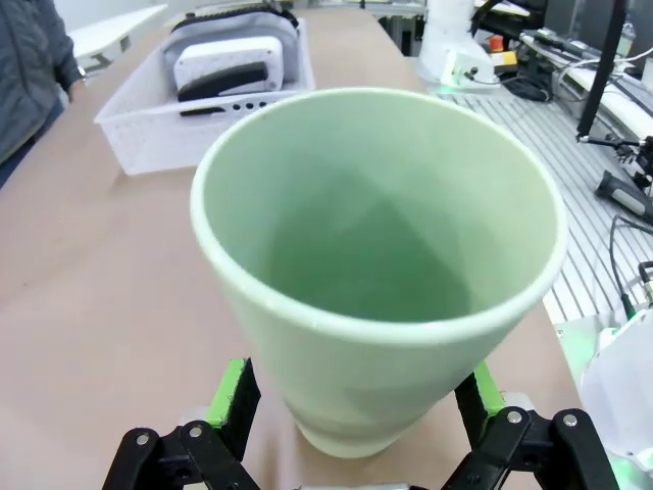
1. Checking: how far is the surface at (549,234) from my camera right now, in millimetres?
76
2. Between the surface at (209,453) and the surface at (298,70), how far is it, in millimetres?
467
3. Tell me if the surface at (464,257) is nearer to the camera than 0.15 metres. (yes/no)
Yes.
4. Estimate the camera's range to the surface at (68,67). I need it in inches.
20.6
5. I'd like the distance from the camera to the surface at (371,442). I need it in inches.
5.1
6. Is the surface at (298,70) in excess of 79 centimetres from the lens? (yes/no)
No.
